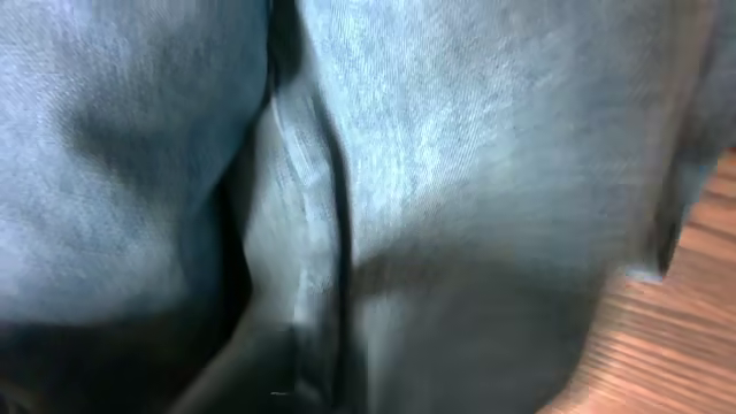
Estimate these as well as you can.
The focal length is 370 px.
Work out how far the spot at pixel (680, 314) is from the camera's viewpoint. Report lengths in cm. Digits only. 11.3
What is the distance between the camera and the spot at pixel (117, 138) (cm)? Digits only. 11.5
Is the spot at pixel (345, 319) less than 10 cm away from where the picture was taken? no
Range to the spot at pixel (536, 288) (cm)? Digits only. 12.7
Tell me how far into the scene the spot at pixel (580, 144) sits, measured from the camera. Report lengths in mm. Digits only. 104
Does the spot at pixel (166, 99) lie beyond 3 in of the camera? yes
